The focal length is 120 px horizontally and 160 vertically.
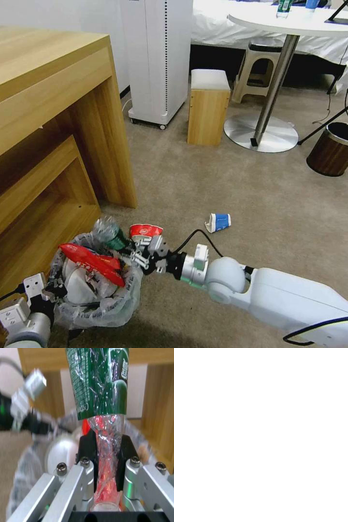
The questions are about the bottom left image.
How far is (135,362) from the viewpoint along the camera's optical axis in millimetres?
361

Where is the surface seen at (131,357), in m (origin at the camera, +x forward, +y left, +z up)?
(0.354, -0.139, 0.179)

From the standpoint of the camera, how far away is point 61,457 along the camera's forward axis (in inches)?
8.43

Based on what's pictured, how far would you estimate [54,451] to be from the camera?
214 mm

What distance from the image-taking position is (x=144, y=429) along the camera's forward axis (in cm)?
72.4

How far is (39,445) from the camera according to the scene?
0.712ft

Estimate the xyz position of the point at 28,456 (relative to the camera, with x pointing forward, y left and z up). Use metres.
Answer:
(0.208, 0.102, -0.028)

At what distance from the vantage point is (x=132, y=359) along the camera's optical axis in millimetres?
356

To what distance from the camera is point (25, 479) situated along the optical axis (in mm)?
190

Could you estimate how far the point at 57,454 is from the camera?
213mm

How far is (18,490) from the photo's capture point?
7.03 inches
